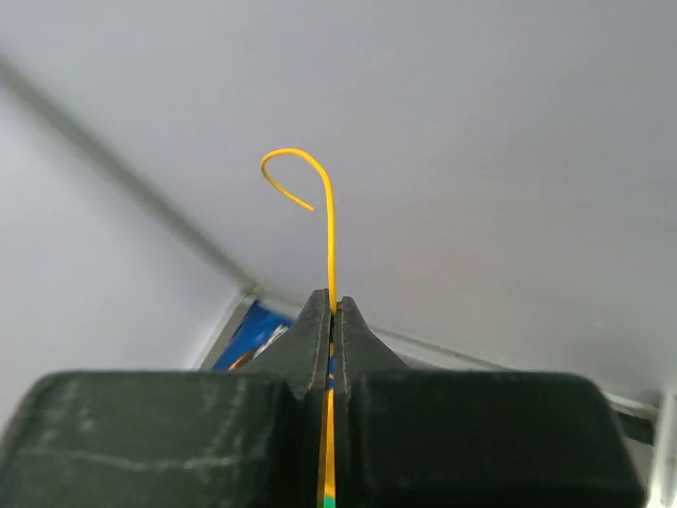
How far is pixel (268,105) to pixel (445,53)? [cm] ~16.6 centimeters
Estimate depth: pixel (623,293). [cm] ~34.0 centimeters
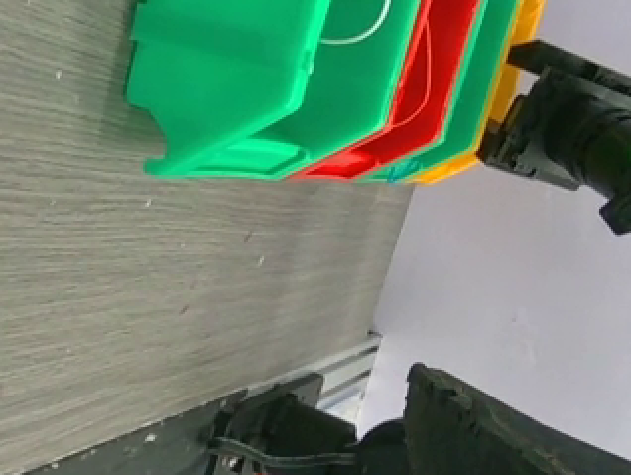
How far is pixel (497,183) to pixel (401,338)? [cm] ~19.7 centimeters
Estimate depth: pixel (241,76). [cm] ~28.8 centimeters
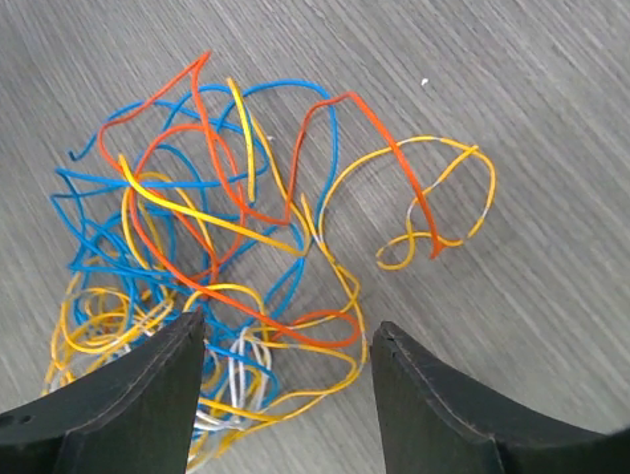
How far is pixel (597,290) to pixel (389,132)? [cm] ~10.6 centimeters
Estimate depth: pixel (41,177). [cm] ~26.8 centimeters
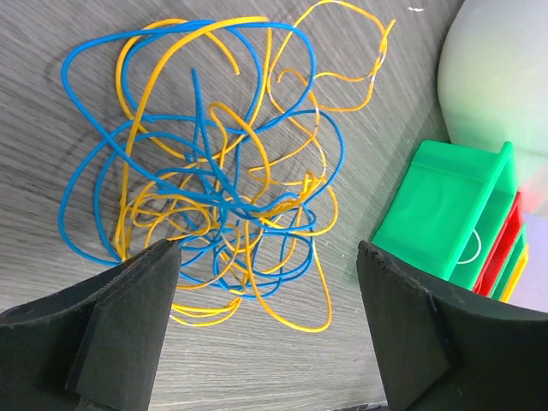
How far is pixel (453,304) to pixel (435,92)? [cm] ~31.3 centimeters
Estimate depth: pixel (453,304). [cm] ~7.7 centimeters
